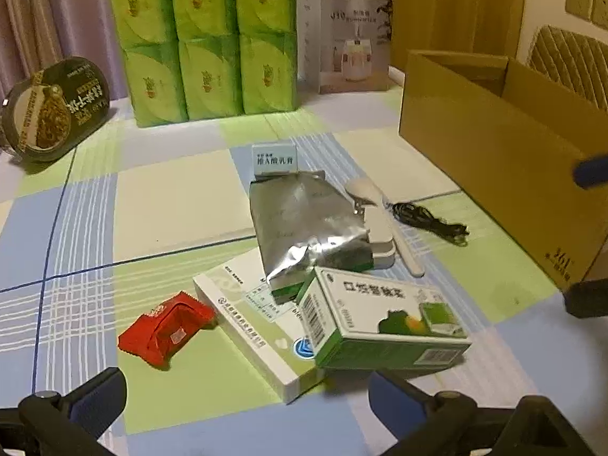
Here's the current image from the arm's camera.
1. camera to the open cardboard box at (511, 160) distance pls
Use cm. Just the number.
32.1
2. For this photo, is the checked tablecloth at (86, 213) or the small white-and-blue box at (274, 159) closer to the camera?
small white-and-blue box
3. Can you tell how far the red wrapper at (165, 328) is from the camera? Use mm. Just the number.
276
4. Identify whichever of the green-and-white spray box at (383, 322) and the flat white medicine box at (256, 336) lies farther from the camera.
flat white medicine box
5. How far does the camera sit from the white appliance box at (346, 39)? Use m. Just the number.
0.553
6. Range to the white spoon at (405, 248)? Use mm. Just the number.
347
